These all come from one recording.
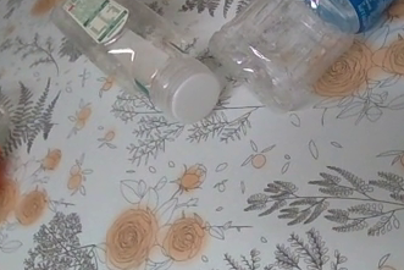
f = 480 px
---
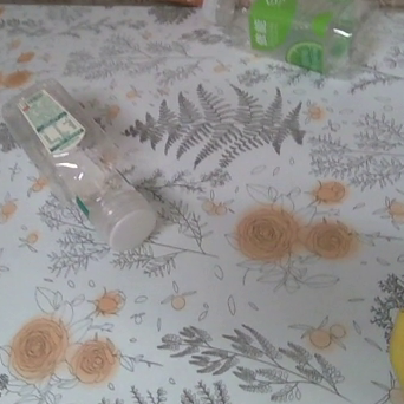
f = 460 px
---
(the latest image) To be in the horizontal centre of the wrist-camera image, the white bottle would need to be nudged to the left.
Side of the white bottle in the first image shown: left.
